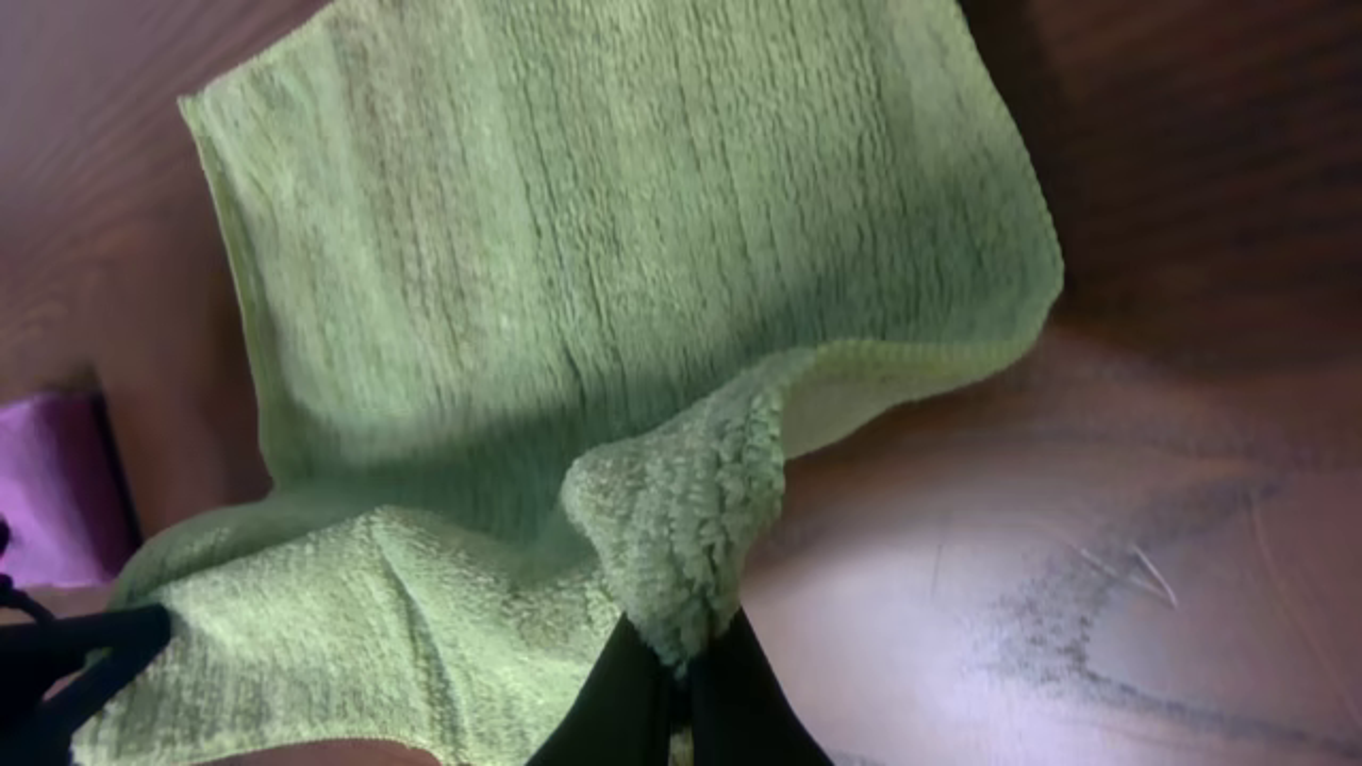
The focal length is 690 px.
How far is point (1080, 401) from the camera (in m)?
0.129
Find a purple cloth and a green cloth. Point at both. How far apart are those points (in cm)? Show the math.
Purple cloth: at (69, 552), depth ≈ 40.2 cm
Green cloth: at (635, 232), depth ≈ 17.3 cm
Offset in the image plane ≈ 37.3 cm
Depth offset = 40.2 - 17.3 = 22.9 cm
Straight-line distance = sqrt(offset in the image plane^2 + depth offset^2) = sqrt(37.3^2 + 22.9^2) = 43.8 cm
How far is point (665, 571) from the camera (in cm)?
8.2
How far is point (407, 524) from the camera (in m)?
0.190
